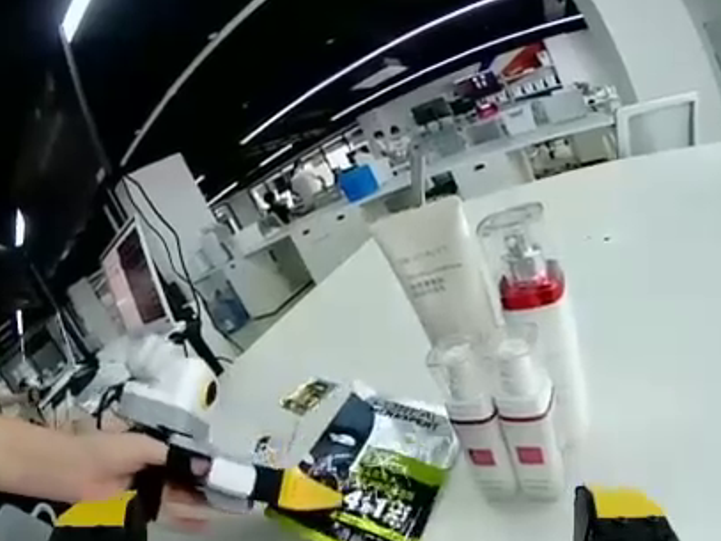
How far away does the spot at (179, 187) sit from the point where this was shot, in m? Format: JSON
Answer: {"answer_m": 4.229}
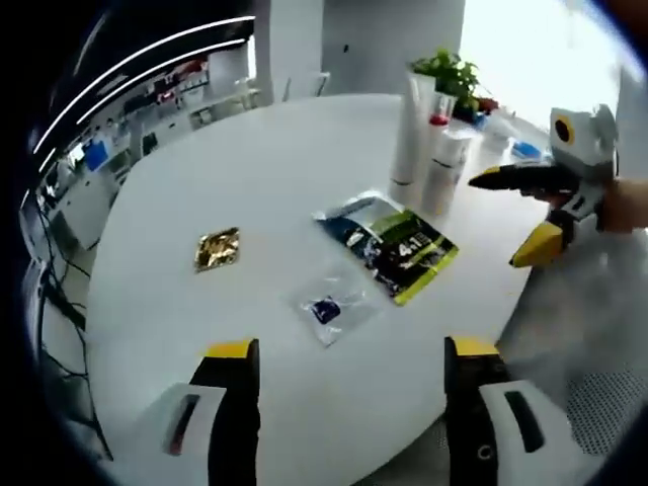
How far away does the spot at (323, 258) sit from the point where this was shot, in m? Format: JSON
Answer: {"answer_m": 0.242}
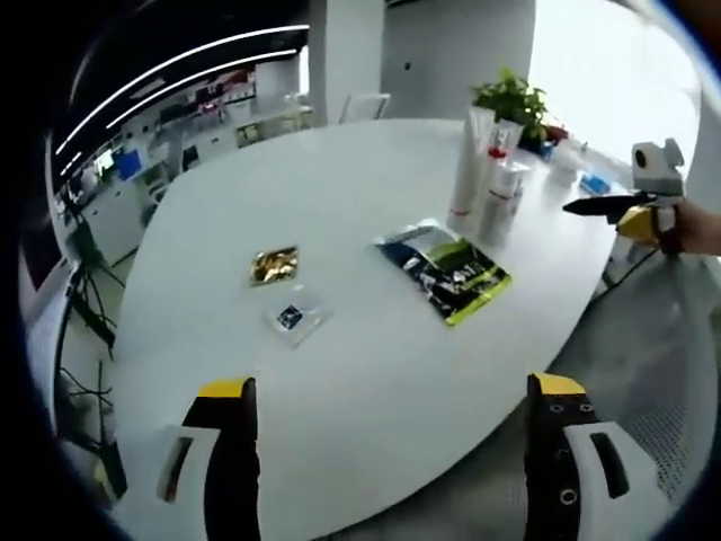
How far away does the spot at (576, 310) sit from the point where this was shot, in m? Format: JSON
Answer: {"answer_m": 0.247}
